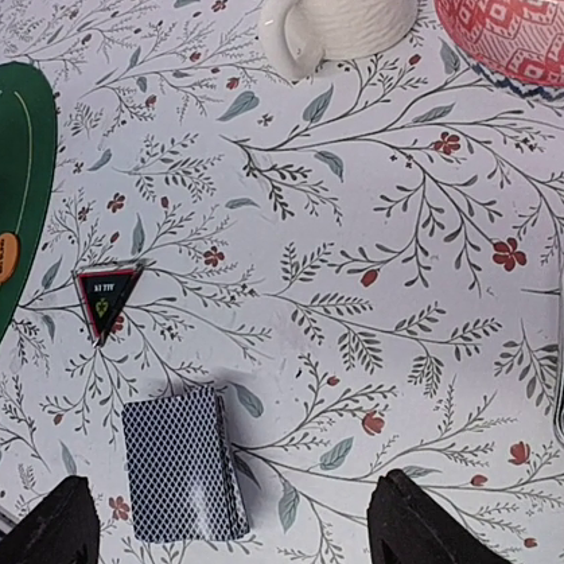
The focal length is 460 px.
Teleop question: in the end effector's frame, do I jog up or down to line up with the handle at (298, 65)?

You'd move up.

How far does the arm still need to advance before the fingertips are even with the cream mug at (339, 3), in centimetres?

About 21.8 centimetres, forward only.

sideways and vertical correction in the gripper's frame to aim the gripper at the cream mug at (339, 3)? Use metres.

It's 0.067 metres right and 0.126 metres up.

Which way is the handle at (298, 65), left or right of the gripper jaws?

Right, judging by the image.

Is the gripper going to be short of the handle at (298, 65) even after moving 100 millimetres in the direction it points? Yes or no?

yes

